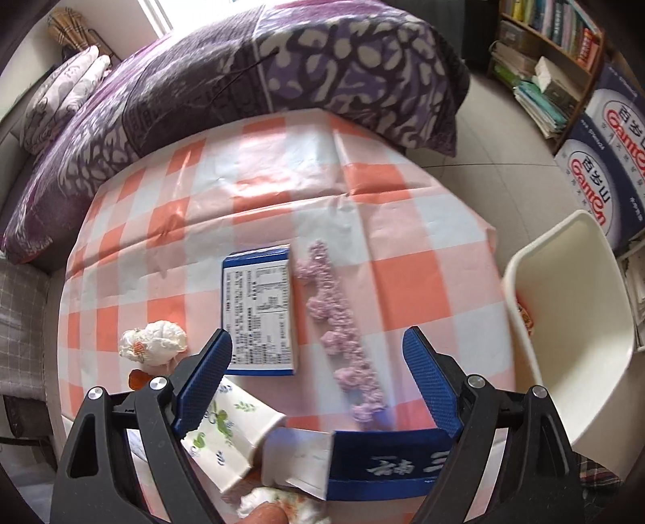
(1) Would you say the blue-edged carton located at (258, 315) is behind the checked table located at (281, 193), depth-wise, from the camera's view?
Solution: no
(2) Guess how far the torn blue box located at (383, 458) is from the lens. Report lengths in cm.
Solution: Approximately 10.7 centimeters.
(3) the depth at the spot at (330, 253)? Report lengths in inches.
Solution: 7.9 inches.
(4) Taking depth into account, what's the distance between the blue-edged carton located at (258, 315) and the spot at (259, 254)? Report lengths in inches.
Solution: About 1.9 inches apart.
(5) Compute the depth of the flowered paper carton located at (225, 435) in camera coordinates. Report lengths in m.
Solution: It's 0.141 meters away.
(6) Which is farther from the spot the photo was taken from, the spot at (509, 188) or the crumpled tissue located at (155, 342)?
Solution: The spot at (509, 188), by depth.
